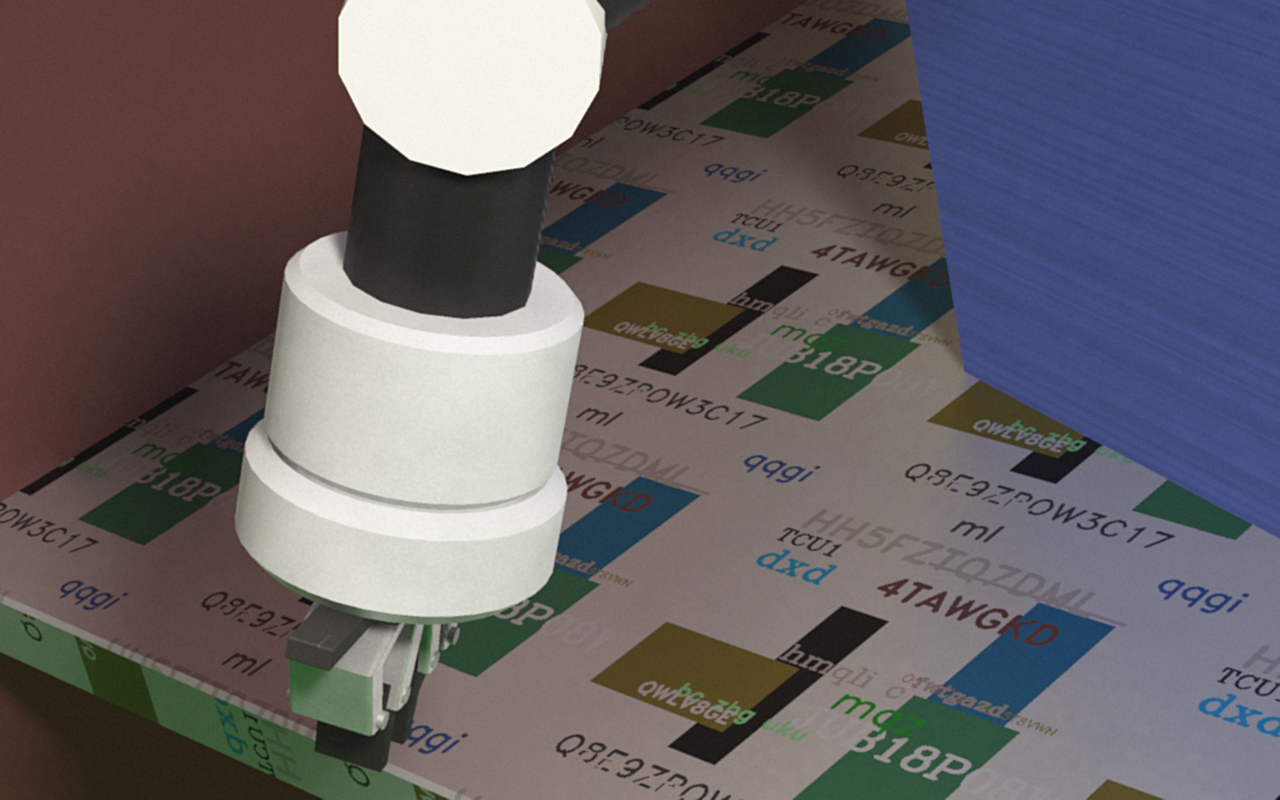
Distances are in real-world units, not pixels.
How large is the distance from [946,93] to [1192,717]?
0.250 meters

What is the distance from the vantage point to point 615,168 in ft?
4.390

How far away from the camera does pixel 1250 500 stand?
0.999m

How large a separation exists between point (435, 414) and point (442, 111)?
2.80 inches

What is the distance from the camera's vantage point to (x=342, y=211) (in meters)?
1.275

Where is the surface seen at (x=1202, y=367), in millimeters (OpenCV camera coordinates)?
(181, -10, 991)

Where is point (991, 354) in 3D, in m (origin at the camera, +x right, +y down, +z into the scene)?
(0.126, -0.016, 1.104)

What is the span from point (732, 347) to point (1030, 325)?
0.145 meters

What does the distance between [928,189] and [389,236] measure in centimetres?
58.7

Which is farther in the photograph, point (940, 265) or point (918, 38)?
point (940, 265)

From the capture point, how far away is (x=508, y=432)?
2.342 feet

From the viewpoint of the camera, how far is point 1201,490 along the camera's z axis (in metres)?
1.022

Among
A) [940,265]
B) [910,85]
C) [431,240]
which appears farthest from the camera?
[910,85]

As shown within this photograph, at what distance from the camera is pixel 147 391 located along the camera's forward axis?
122.0cm

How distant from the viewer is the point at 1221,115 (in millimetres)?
927

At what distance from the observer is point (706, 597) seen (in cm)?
102.7

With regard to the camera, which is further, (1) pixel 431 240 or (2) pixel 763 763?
(2) pixel 763 763

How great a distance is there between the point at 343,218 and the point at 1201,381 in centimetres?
42.1

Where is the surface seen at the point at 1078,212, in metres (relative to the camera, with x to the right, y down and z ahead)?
(0.145, -0.062, 1.016)

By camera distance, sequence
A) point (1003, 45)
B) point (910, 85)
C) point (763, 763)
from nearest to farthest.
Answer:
point (763, 763) → point (1003, 45) → point (910, 85)

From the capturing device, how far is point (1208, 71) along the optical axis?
3.029 ft

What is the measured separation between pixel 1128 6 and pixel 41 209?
439 millimetres
